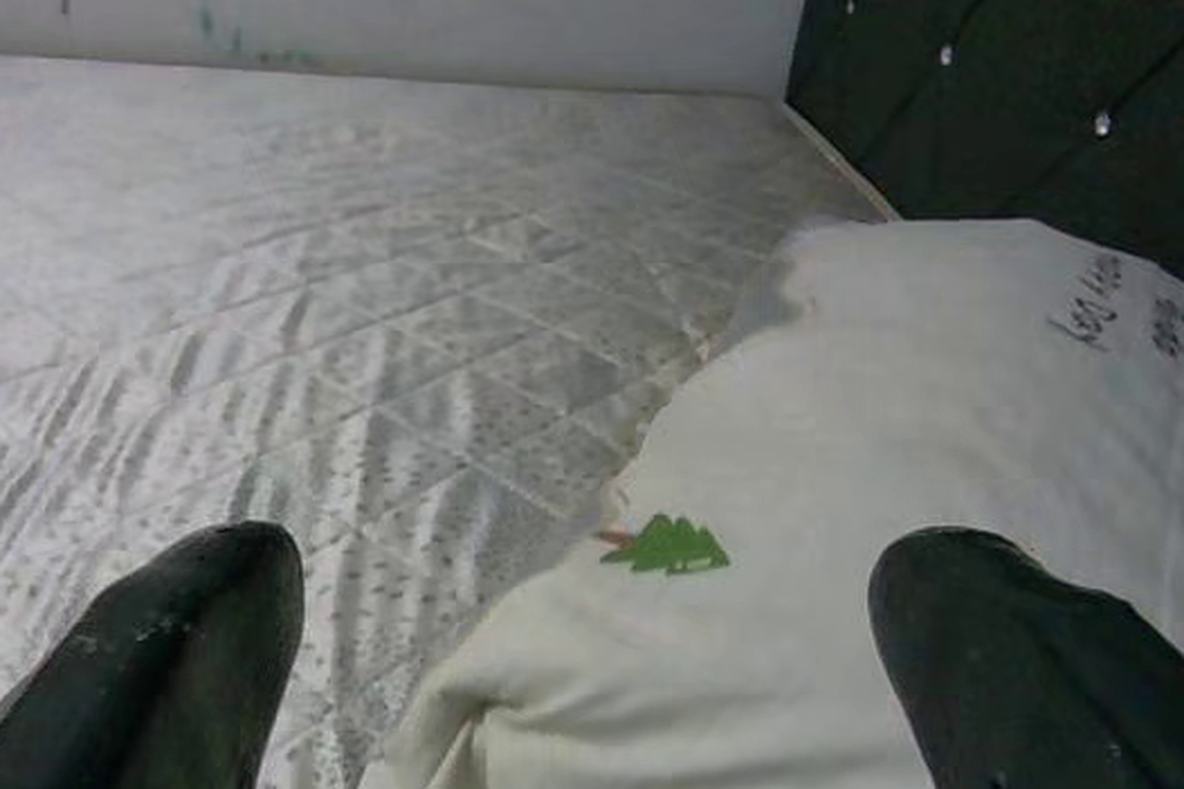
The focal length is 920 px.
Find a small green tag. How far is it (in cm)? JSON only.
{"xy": [670, 547], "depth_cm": 36.3}
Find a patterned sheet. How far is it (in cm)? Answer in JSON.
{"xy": [131, 306], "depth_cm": 73.1}
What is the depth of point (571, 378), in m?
0.698
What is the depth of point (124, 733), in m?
0.062
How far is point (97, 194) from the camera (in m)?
0.889
